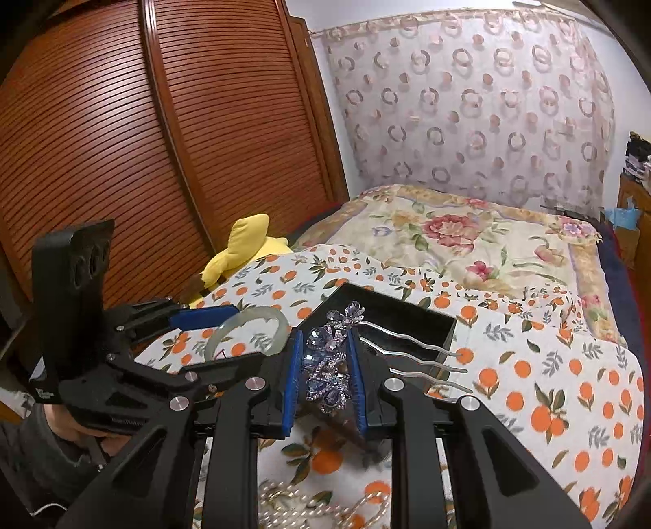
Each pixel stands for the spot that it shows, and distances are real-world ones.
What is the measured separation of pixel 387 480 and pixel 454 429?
0.15m

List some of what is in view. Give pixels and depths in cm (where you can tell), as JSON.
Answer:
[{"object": "slatted wooden wardrobe doors", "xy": [163, 143], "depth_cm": 63.6}, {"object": "box", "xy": [407, 313], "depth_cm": 23.0}, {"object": "purple rhinestone hairpin", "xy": [330, 358], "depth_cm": 11.5}, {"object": "bangle", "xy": [244, 326]}, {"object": "wavy silver prongs", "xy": [404, 354]}]

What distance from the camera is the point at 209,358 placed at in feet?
0.63

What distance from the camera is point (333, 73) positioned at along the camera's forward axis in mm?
1656

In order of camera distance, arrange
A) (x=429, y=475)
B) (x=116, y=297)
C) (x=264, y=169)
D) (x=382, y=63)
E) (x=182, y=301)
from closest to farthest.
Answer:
1. (x=429, y=475)
2. (x=182, y=301)
3. (x=116, y=297)
4. (x=264, y=169)
5. (x=382, y=63)

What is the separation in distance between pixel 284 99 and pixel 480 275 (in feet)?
3.57

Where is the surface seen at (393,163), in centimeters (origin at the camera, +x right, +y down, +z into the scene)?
(59.5, -94.7, 193.7)

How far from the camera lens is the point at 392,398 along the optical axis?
0.236ft

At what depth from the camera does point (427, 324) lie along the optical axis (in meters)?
0.22

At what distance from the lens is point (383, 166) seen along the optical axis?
2.01 meters

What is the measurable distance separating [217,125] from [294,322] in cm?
81.8

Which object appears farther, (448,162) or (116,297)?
(448,162)

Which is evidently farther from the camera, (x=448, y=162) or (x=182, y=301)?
(x=448, y=162)

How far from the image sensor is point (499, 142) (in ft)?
4.22

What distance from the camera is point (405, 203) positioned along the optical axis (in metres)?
1.18

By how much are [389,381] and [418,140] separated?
2073mm

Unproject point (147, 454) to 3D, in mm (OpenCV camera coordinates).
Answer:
(-50, 51, 44)

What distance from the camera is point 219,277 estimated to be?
62.8 cm
